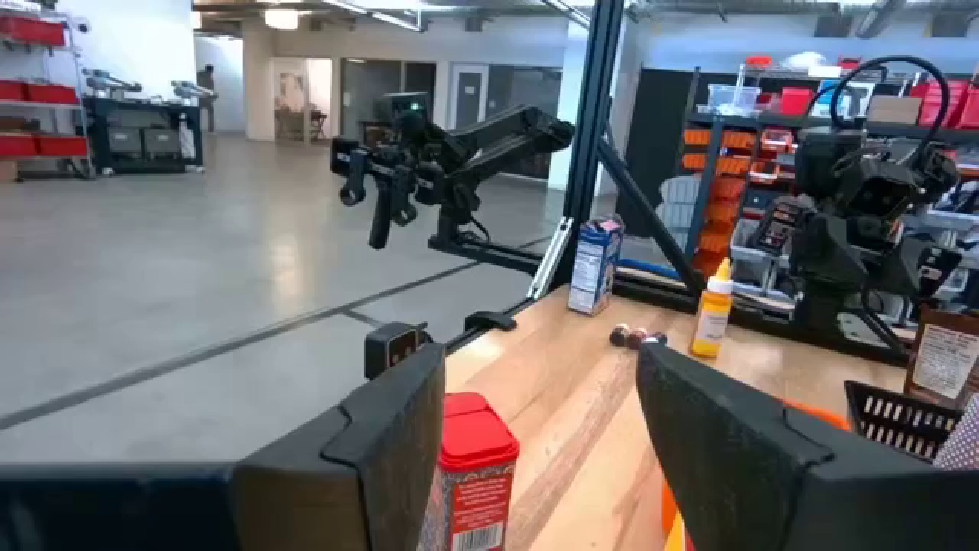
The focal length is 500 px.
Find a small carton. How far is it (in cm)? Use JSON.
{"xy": [600, 234], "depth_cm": 65.1}
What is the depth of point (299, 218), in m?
4.307
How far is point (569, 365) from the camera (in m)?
0.542
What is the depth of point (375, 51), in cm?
495.1
